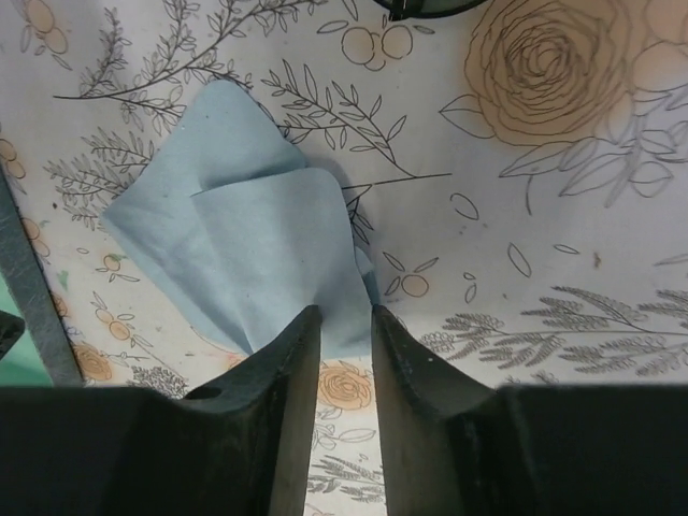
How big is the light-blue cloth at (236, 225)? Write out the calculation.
True span ~ 10.4 cm
Edge pixels: (159, 152), (367, 351)
Apparent span = sqrt((367 - 159)**2 + (351 - 152)**2) = 288 px
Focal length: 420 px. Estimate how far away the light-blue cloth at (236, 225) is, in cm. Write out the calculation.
Distance from the camera = focal length * true span / apparent span = 420 * 10.4 / 288 = 15.2 cm
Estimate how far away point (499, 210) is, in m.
0.125
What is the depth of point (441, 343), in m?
0.156
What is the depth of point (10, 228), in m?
0.179
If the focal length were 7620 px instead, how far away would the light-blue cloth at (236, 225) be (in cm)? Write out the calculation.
Distance from the camera = focal length * true span / apparent span = 7620 * 10.4 / 288 = 275.2 cm
